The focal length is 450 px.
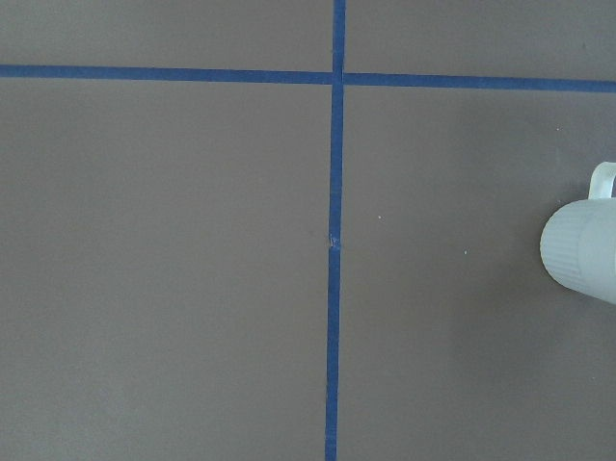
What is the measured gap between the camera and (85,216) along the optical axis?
36.6 centimetres

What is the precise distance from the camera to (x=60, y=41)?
36.0cm

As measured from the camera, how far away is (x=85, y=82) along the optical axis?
0.36 meters

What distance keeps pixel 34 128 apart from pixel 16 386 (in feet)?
0.70

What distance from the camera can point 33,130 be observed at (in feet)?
1.19

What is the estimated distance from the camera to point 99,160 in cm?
36.5

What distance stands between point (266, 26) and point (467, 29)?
0.16 metres

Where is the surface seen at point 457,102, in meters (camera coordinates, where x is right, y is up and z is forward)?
(0.124, 0.106, 0.372)

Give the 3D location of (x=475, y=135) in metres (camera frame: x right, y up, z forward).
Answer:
(0.139, 0.079, 0.373)

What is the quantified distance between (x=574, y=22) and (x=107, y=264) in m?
0.43

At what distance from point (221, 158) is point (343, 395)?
0.22 meters

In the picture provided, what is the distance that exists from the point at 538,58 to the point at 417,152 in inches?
5.00

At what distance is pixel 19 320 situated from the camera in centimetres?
36.8

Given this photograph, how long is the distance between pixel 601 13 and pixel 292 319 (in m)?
0.36

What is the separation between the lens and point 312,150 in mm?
369

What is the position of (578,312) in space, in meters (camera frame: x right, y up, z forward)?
(0.232, -0.070, 0.383)

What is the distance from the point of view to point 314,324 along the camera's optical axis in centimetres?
37.5

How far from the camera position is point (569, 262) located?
34.6cm
